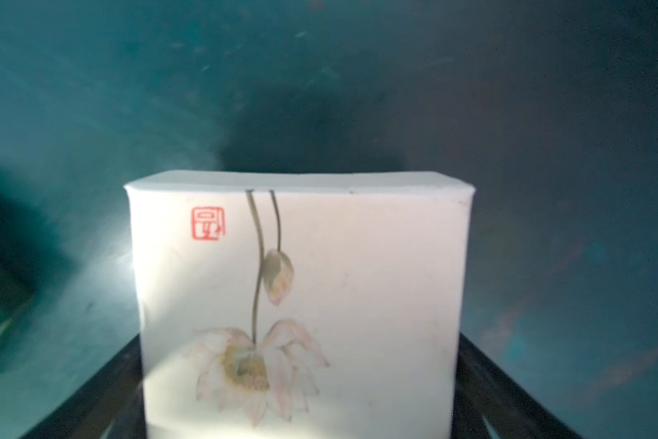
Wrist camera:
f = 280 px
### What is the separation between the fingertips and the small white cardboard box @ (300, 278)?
The distance separating the small white cardboard box from the fingertips is 40 millimetres.

